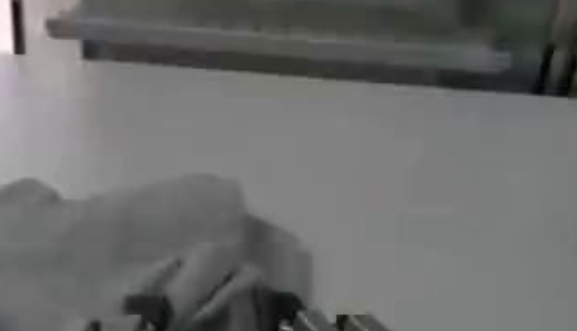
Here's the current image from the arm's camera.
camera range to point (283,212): 36 cm
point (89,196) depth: 35 cm
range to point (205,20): 124 cm
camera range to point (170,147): 43 cm
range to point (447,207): 39 cm
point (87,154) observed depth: 40 cm
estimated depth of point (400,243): 34 cm
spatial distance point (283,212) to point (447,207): 11 cm
